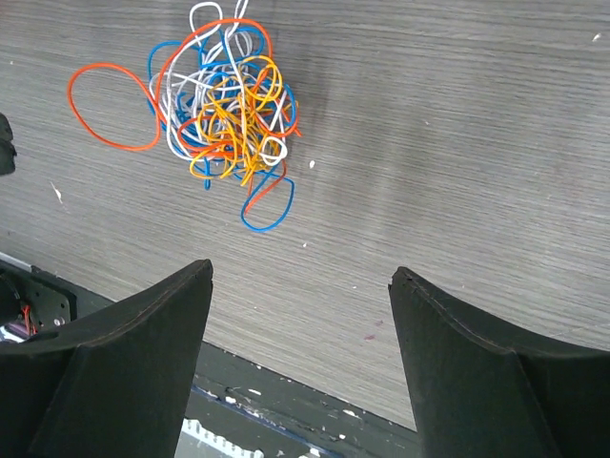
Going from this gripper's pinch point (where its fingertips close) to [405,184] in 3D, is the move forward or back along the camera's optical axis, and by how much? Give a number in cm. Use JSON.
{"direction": "forward", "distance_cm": 9.8}

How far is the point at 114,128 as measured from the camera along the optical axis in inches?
12.78

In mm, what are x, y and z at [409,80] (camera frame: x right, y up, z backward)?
(64, 91, -230)

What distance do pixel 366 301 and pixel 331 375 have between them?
79 mm

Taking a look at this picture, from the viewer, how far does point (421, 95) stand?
0.753ft

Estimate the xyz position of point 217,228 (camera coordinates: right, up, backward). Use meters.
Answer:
(-0.075, 0.000, -0.314)

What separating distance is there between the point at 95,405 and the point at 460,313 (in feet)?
0.276

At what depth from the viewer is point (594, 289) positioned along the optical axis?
0.224 meters

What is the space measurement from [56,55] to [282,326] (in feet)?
1.016

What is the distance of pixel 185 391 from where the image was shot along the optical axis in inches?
4.76

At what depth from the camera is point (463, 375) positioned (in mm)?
82

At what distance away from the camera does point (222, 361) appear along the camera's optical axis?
13.99 inches

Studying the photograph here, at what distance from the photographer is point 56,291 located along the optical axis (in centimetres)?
40.8

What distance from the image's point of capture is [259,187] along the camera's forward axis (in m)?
0.286

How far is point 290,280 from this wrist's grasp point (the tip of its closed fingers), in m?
0.154

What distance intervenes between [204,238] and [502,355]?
0.284 meters

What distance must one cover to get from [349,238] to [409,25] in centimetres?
14.2

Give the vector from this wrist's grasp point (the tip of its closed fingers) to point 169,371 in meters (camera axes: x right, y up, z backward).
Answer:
(-0.036, -0.023, 0.043)

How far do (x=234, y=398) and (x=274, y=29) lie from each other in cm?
32.5

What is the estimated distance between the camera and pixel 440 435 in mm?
96

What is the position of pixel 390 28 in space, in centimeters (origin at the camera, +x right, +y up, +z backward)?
(5.1, 12.2, -22.5)

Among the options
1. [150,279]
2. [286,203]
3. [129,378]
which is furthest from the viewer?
[150,279]

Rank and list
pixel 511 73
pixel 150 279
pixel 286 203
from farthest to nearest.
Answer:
pixel 150 279, pixel 286 203, pixel 511 73

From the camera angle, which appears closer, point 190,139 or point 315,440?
point 190,139

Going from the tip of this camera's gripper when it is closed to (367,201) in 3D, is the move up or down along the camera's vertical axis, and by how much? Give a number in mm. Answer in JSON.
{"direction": "up", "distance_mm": 37}

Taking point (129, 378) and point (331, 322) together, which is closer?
point (129, 378)
